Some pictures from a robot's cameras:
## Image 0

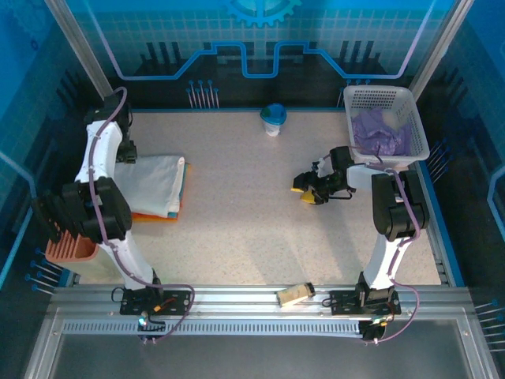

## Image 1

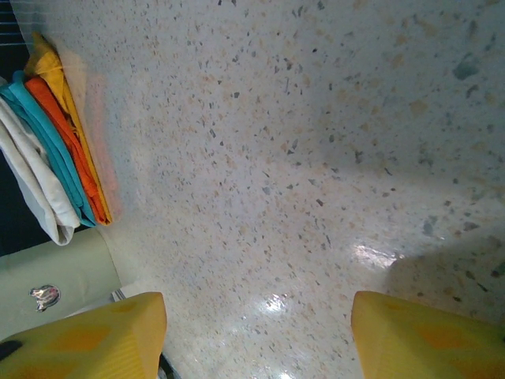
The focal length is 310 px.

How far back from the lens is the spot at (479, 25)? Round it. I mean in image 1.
0.06 metres, roughly.
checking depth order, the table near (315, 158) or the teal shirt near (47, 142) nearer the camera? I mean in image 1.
The table is nearer the lens.
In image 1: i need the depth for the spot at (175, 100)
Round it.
It's about 0.16 metres away.
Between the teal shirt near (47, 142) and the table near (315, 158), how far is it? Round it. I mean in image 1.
0.38 metres
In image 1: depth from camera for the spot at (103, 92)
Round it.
Estimated at 0.27 metres.
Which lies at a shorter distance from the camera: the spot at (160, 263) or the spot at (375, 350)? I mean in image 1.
It looks like the spot at (375, 350) is nearer.
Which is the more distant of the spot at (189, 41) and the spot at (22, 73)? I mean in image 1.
The spot at (22, 73) lies farther out.
